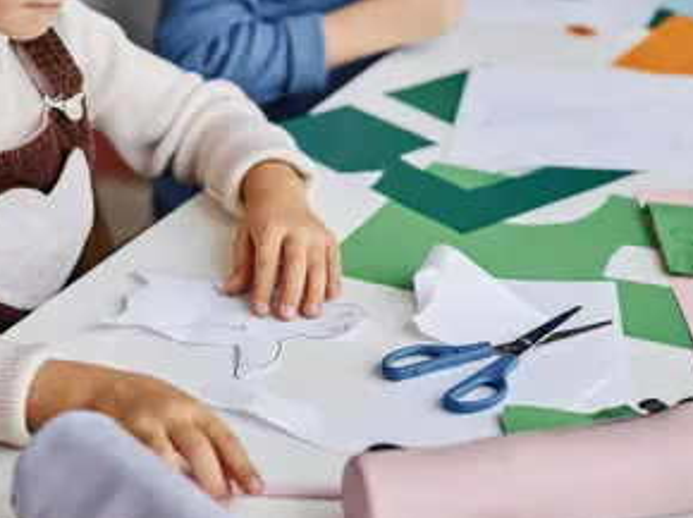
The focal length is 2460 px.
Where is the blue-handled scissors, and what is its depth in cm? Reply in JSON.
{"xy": [474, 354], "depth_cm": 139.1}
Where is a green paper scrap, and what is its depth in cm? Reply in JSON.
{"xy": [524, 259], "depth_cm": 153.0}
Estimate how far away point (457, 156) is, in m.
1.68
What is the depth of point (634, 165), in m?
1.68
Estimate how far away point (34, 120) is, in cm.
159.8
